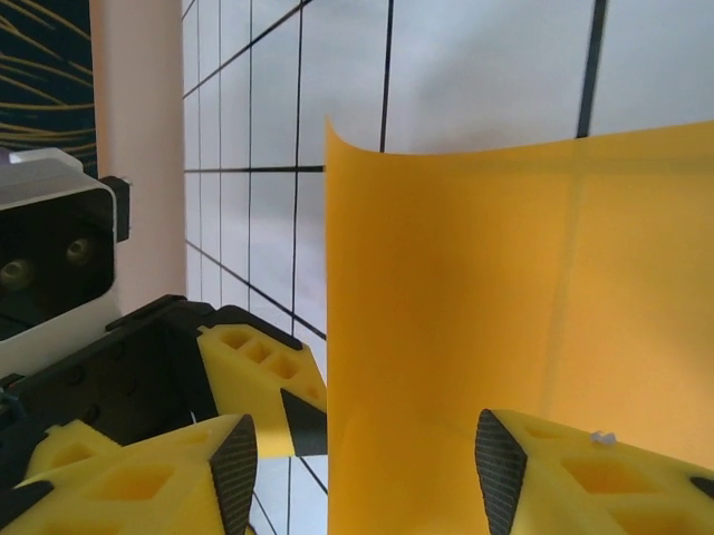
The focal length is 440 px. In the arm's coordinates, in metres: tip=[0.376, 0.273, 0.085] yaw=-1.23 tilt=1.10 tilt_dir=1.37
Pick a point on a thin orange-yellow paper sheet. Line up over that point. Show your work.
Thin orange-yellow paper sheet: at (529, 279)
Going straight down, the gripper lands at: (572, 386)
Error right in the picture ≈ -0.014 m
Error up in the picture ≈ 0.033 m
Picture right, in the arm's axes = (cos(yaw), sin(yaw)) = (cos(-1.23), sin(-1.23)) = (0.334, -0.942)
Picture up, in the arm's axes = (-sin(yaw), cos(yaw)) = (0.942, 0.334)
Move = error right × picture right + error up × picture up = -0.014 × (0.334, -0.942) + 0.033 × (0.942, 0.334) = (0.026, 0.024) m
Target = tip + move = (0.376, 0.273) + (0.026, 0.024) = (0.402, 0.297) m
Distance to move = √(0.026² + 0.024²) = 0.035 m
Lined up already (within 0.02 m)? 0.035 ≥ 0.02, so no
